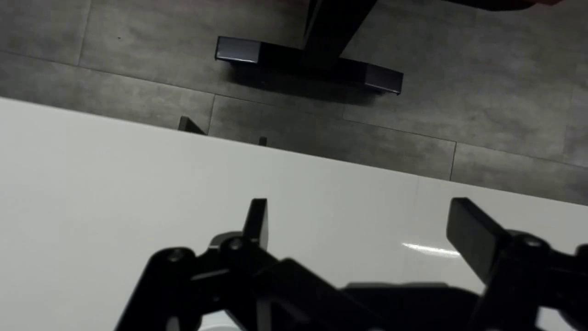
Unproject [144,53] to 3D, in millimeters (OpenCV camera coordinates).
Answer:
(-523, -393, 1164)

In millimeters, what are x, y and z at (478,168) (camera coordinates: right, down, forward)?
(705, 5, 1301)

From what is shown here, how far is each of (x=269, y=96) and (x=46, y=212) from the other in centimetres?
95.3

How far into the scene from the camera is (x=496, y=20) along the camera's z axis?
132.3cm

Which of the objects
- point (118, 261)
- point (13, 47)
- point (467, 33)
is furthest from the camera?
point (467, 33)

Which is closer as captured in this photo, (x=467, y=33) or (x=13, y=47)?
(x=13, y=47)

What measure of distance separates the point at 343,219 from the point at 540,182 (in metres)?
1.340

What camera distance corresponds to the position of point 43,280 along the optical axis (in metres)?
0.315

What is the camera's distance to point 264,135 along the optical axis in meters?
1.207

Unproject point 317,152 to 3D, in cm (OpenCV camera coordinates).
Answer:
(7.7, -5.4, 123.0)

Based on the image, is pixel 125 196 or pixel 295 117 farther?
pixel 295 117

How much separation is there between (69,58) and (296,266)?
1.348 meters

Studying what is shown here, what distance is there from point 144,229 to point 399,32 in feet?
4.048

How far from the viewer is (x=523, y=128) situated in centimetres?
132.4

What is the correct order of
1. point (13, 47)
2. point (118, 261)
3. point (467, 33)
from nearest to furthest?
point (118, 261) < point (13, 47) < point (467, 33)

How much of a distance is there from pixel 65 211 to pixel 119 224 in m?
0.050

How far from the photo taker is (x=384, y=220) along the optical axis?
35.2cm

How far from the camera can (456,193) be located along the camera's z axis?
36.3 cm

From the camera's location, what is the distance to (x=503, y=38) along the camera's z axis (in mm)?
1323

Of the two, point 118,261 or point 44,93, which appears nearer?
point 118,261

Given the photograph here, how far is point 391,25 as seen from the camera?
127.6 centimetres

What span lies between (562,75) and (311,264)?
152.1 cm

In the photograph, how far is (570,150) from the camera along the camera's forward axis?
134.4cm
